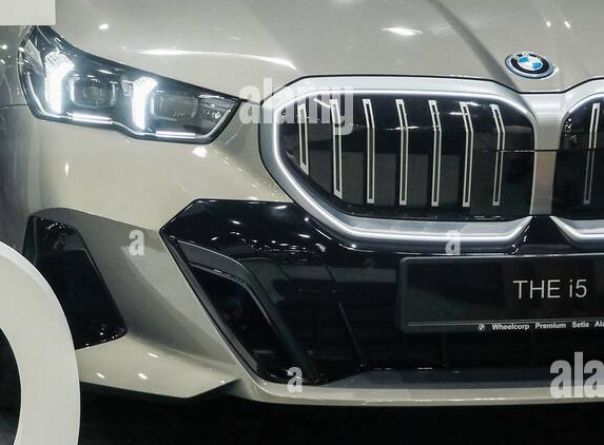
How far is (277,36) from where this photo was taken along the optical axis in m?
2.48

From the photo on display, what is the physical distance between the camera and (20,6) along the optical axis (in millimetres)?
1787

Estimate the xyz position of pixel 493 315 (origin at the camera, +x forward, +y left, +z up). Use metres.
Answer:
(2.43, -0.27, -0.13)

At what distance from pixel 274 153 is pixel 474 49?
1.13 ft

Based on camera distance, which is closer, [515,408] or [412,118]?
[412,118]

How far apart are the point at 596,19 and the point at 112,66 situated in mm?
743

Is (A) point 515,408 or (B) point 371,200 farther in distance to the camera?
(A) point 515,408

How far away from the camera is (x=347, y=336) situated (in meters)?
2.42

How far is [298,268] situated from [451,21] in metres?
0.46

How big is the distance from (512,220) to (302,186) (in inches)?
12.2

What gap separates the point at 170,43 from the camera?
2475 millimetres

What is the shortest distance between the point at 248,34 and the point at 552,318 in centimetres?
61

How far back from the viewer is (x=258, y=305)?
2.42m

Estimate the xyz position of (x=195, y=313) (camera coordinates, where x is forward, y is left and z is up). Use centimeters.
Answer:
(243, 15, -13)

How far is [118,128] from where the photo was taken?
2.45 metres

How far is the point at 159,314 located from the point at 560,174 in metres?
0.61

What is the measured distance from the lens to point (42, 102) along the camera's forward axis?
2.52m

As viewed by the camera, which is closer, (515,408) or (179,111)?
(179,111)

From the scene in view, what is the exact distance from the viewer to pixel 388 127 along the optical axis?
240 centimetres

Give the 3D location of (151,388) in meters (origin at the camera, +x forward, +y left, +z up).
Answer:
(2.47, 0.22, -0.24)

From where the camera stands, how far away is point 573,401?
2496 millimetres
